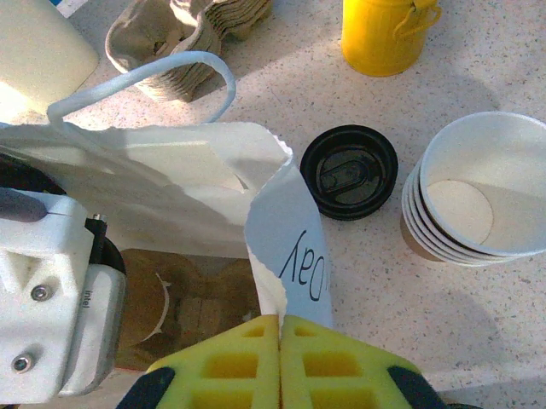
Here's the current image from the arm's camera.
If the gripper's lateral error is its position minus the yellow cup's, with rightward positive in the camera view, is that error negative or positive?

Negative

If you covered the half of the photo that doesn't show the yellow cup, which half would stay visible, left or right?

Right

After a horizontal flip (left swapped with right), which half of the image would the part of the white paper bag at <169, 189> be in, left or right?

Right

